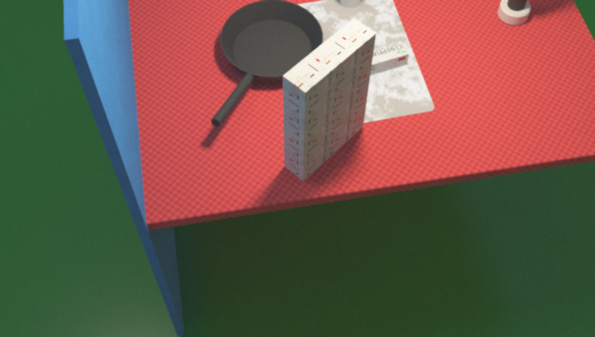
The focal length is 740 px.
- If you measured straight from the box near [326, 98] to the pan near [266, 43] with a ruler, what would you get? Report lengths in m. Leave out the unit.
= 0.42
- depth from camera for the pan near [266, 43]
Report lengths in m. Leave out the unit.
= 1.77
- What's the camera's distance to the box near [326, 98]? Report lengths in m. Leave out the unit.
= 1.40
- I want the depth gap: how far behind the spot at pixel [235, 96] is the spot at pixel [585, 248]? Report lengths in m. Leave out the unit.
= 0.56
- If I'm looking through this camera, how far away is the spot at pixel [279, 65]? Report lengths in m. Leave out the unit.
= 1.73
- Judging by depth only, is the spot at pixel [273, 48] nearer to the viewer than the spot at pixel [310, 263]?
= Yes.
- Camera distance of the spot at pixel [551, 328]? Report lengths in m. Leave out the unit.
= 2.05
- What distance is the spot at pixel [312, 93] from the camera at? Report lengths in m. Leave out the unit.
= 1.34
